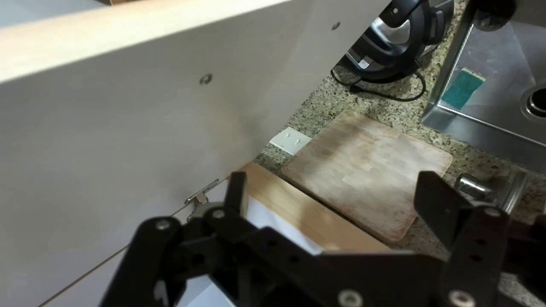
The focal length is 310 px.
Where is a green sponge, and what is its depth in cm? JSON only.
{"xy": [463, 89], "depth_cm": 97.5}
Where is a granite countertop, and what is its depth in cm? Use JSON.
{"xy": [411, 117], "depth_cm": 97.8}
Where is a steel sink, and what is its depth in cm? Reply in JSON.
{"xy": [499, 56], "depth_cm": 87.5}
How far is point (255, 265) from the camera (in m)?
0.089
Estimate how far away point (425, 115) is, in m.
0.988
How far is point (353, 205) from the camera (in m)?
0.830
